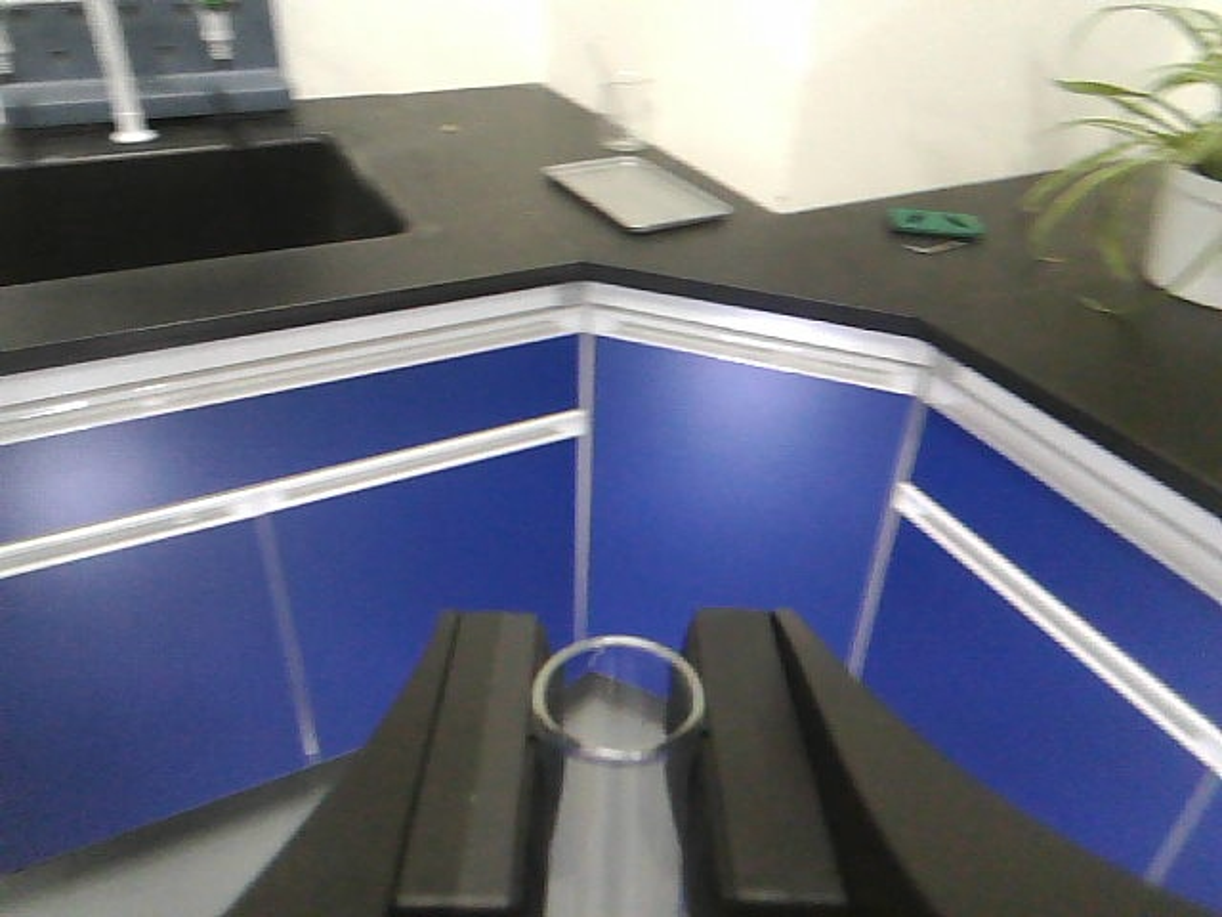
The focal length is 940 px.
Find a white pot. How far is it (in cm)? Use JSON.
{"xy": [1186, 218], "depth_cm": 96.4}
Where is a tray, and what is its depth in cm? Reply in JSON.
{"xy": [646, 199], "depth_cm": 117.5}
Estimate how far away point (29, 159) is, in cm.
120.4
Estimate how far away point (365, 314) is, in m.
0.941
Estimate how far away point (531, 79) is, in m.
1.661
